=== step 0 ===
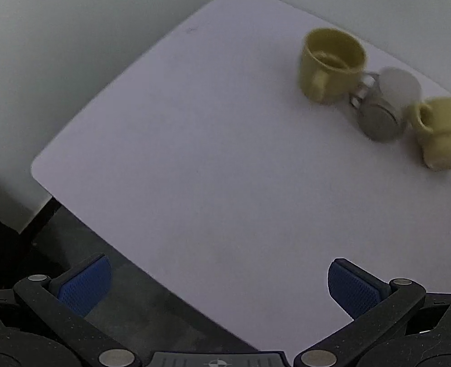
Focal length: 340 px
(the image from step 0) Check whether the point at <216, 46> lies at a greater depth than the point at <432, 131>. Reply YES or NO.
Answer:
YES.
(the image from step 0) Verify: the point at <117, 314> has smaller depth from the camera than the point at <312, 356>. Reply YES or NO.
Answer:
NO.
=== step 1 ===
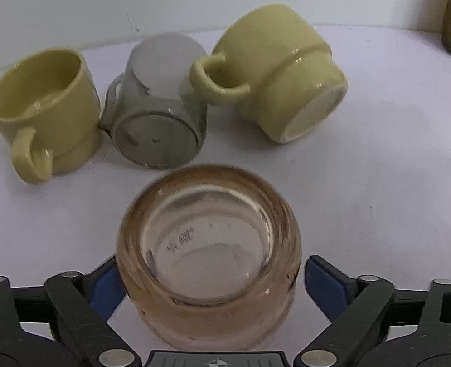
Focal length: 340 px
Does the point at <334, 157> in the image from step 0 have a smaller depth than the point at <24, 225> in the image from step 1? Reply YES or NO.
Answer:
NO.
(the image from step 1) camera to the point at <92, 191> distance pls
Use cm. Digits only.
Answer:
24.6
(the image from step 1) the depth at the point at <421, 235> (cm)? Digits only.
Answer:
21.5
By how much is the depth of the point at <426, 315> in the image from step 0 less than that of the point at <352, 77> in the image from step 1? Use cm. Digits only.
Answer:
23.1
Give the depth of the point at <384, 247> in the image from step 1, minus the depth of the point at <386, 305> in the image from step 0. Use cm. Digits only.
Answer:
13.1
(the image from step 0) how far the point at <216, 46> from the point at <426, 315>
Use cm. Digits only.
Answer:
47.6
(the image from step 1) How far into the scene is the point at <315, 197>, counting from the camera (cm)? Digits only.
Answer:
23.8
